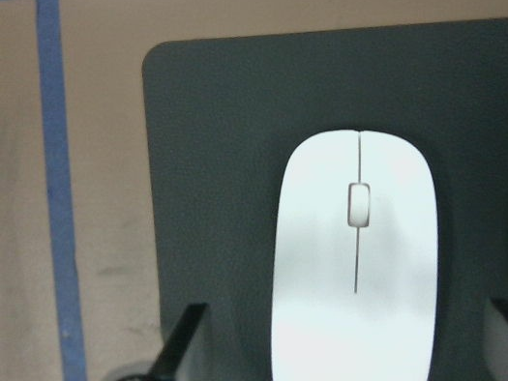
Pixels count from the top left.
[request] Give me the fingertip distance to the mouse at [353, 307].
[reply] 0.004 m.
